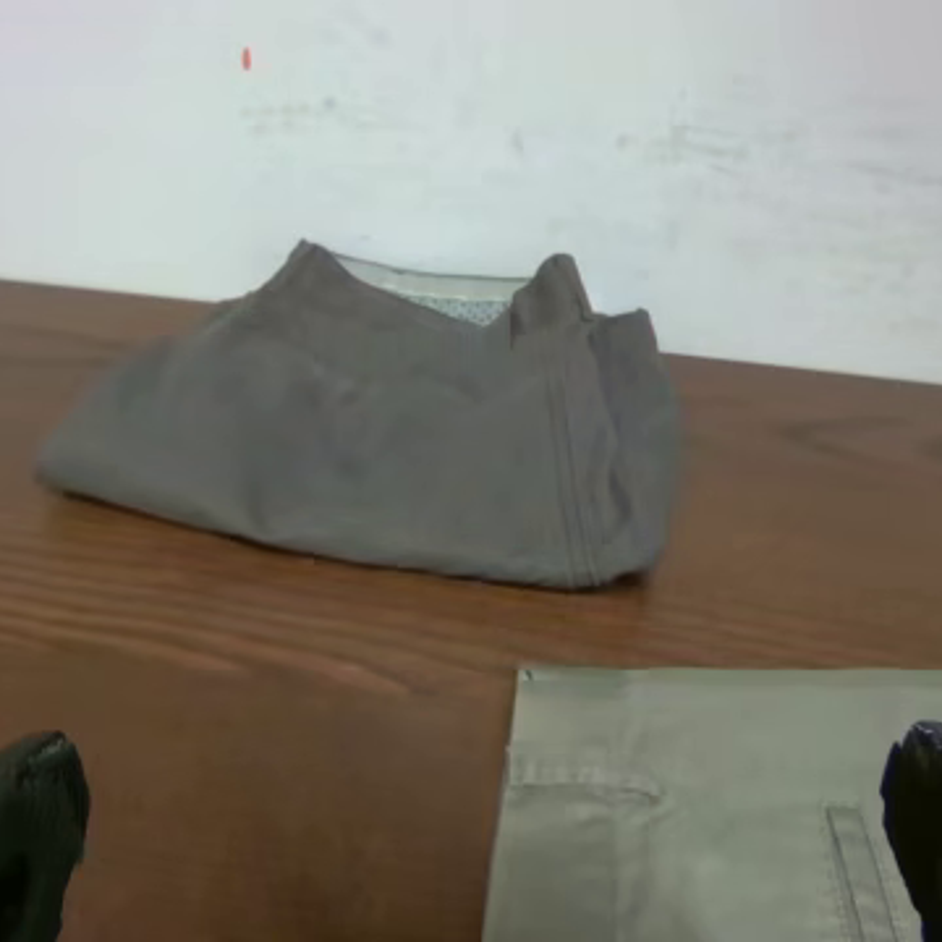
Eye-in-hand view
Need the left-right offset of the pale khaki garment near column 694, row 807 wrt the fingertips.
My estimate is 0.071 meters right.
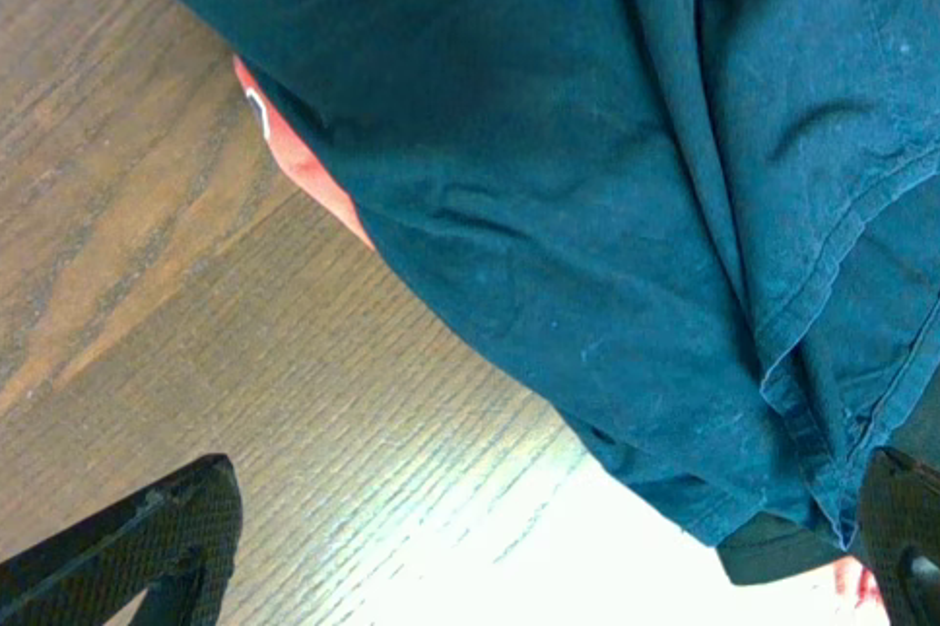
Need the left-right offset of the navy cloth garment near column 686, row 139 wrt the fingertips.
My estimate is 0.048 meters right.
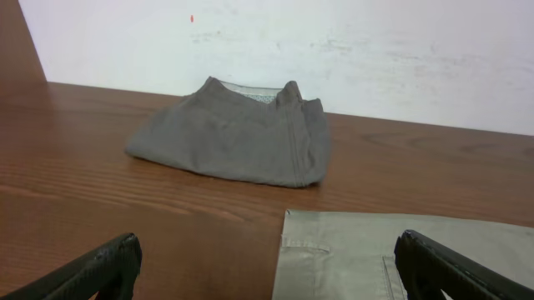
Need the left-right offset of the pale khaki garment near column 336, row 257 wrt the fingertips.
My estimate is 0.072 meters right.
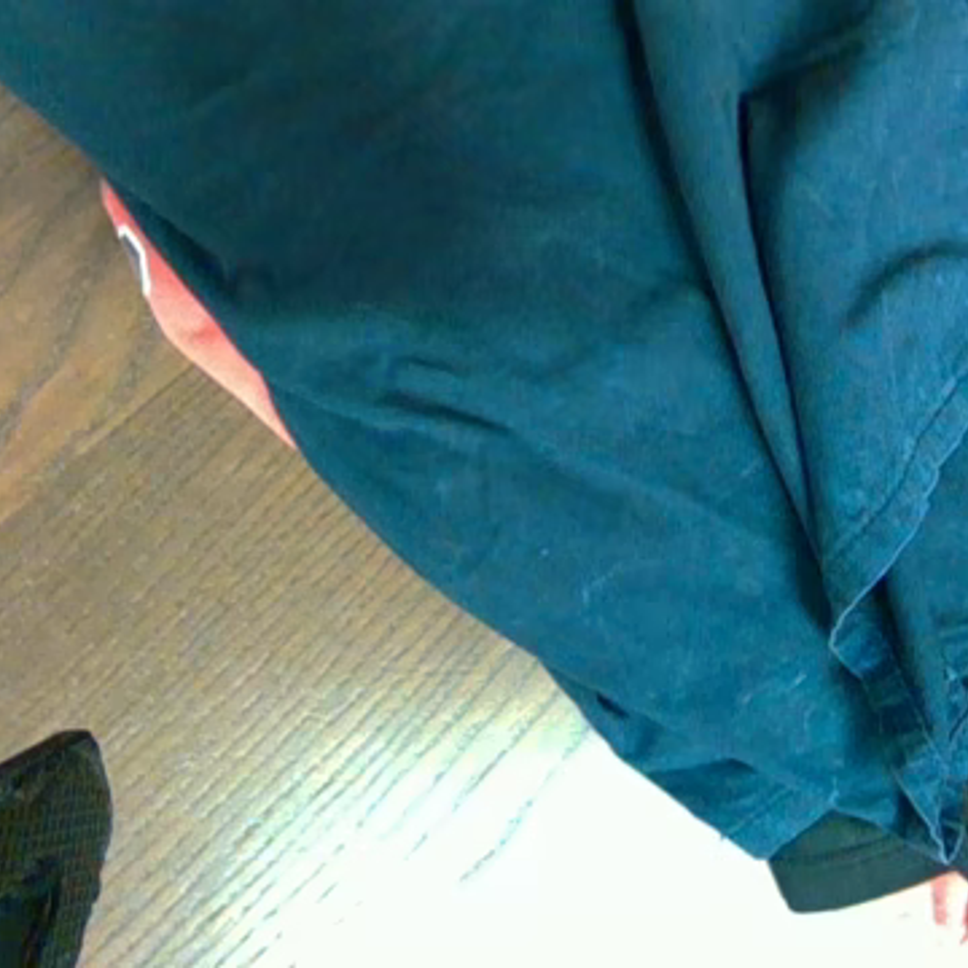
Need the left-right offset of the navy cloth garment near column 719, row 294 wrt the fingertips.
My estimate is 0.046 meters right.
